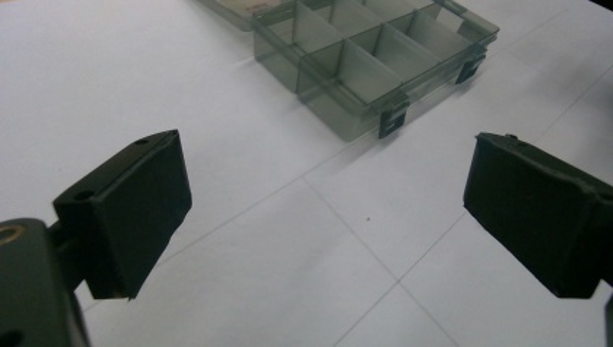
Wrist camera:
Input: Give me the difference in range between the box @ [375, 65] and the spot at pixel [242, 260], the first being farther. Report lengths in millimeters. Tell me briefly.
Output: Around 61 millimeters, I think.
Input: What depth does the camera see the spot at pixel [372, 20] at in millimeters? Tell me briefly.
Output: Maybe 285 millimeters.
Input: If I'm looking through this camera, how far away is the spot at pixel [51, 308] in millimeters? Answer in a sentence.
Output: It's 46 millimeters away.
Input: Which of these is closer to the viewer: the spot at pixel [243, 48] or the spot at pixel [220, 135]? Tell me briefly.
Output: The spot at pixel [220, 135].
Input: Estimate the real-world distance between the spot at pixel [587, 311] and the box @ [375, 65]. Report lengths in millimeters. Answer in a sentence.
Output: It's about 216 millimeters.
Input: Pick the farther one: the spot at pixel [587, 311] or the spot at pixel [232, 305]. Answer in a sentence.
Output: The spot at pixel [587, 311] is the farther one.
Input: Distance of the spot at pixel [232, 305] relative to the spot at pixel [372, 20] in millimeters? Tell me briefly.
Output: Approximately 260 millimeters.
